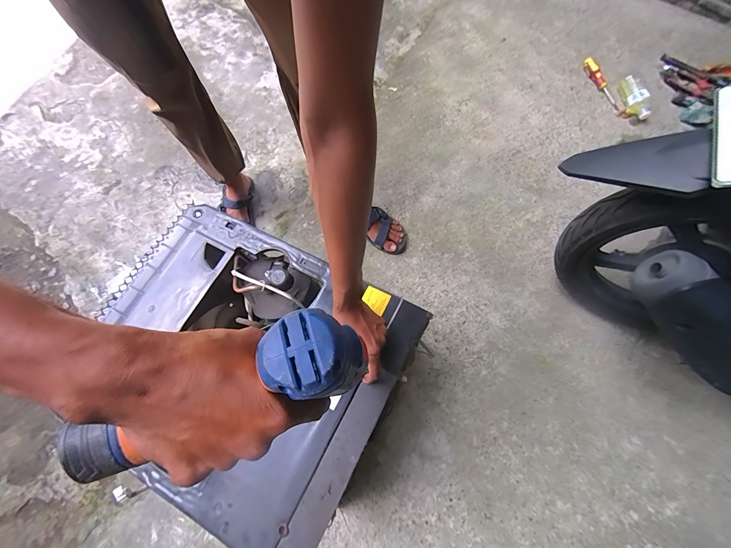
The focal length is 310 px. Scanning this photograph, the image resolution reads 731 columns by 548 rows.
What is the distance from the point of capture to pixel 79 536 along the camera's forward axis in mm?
774

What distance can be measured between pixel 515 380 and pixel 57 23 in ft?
6.27

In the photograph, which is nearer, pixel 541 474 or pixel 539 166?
pixel 541 474

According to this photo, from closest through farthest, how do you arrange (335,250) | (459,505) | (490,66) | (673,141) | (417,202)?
(335,250) < (673,141) < (459,505) < (417,202) < (490,66)

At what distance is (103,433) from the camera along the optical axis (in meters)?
0.20

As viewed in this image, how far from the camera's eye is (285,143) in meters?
1.11

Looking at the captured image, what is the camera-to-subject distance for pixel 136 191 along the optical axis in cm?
102.2

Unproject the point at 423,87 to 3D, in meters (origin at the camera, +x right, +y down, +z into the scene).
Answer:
(0.216, -0.693, 1.157)

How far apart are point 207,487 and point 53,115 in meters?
1.35

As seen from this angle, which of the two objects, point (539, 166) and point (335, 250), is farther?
point (539, 166)

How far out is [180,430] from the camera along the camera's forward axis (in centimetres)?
17.4

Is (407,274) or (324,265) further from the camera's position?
(407,274)

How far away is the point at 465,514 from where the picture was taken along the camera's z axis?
762 millimetres

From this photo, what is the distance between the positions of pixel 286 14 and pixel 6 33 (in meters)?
1.28

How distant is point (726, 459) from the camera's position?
80.4 cm

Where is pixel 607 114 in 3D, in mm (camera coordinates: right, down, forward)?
(835, -552, 1076)

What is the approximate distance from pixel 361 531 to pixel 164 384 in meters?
0.81

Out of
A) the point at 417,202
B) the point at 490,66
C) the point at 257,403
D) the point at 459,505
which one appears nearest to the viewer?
the point at 257,403

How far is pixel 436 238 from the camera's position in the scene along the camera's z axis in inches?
37.40

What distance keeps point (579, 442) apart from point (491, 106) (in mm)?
1073

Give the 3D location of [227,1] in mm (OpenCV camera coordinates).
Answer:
(-560, -1105, 1266)

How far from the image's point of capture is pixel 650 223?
1.873 ft

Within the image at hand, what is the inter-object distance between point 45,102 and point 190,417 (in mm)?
1512
